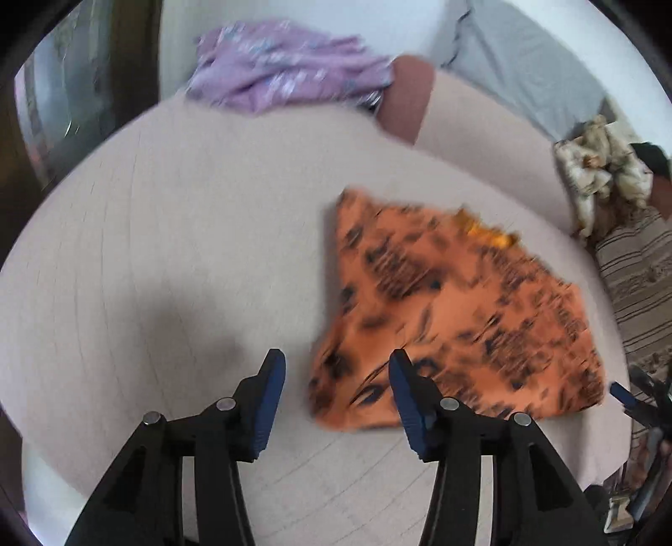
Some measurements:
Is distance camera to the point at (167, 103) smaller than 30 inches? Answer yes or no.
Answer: yes
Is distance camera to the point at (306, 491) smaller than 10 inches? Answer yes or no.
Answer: yes
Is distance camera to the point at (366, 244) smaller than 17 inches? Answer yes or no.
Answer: yes
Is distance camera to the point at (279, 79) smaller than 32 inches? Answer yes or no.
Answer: yes
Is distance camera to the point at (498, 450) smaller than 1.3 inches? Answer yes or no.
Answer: no
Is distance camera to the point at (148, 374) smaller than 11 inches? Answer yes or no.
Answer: yes
